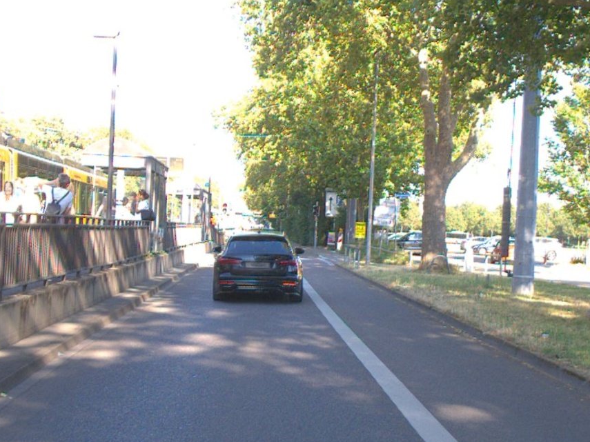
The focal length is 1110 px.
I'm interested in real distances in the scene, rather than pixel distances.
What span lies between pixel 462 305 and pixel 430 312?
2.19ft

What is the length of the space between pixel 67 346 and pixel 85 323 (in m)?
1.99

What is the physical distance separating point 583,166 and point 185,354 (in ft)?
175

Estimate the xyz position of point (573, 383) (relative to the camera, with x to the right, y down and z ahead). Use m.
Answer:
(2.84, 1.57, 11.36)

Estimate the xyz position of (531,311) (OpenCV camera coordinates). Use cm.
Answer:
(416, 151, 1962)

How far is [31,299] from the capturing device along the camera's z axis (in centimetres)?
1345

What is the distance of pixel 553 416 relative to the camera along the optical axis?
9.34 m

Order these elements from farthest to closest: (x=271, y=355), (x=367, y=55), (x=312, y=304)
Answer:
(x=367, y=55) > (x=312, y=304) > (x=271, y=355)

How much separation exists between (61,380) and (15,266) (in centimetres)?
281

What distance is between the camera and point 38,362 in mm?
11615

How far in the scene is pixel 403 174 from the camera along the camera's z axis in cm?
6157

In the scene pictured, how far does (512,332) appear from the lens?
14.9 m

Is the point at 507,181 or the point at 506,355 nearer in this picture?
the point at 506,355

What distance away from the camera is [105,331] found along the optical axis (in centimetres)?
1578

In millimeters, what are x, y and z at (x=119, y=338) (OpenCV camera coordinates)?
(-2305, 1477, 14583)

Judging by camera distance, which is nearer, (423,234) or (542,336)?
(542,336)

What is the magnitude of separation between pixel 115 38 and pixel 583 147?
1679 inches

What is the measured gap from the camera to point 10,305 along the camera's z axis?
485 inches

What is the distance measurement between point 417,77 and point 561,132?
2145 centimetres

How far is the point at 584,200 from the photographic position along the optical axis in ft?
203

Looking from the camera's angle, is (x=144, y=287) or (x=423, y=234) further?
(x=423, y=234)

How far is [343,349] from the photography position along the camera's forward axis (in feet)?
45.5

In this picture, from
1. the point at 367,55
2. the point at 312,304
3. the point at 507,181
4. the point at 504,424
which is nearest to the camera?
the point at 504,424
